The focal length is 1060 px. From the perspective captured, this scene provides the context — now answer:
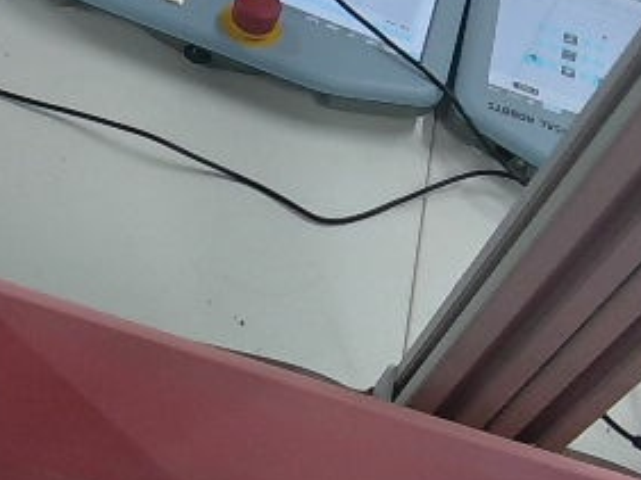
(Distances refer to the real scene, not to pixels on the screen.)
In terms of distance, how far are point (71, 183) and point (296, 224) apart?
0.421ft

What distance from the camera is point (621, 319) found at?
1.048ft

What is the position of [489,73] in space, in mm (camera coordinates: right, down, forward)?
(109, -106, 686)

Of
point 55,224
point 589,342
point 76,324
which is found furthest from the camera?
point 55,224

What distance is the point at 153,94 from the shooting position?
2.085ft

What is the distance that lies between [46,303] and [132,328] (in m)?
0.025

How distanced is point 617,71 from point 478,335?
99 millimetres

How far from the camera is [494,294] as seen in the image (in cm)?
32.0

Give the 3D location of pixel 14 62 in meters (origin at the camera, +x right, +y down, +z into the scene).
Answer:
(-0.179, -0.104, 0.620)

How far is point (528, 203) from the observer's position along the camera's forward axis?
0.313 metres

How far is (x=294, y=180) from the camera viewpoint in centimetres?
62.8

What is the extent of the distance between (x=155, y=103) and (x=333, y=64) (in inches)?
4.33

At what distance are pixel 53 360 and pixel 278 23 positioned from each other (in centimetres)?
38.1

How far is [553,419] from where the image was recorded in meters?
0.370

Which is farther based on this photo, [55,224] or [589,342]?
[55,224]

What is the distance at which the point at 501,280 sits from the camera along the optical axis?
0.316 m

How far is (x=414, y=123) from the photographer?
0.682 meters

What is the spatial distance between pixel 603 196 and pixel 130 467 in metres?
0.185

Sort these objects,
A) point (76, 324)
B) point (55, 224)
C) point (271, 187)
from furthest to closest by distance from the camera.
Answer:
point (271, 187) > point (55, 224) > point (76, 324)

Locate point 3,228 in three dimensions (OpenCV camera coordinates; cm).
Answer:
(-16.6, -0.6, 55.3)

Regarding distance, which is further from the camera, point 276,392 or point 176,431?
point 176,431

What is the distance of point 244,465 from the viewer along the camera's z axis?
0.346 metres

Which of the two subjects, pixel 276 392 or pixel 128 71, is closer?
pixel 276 392
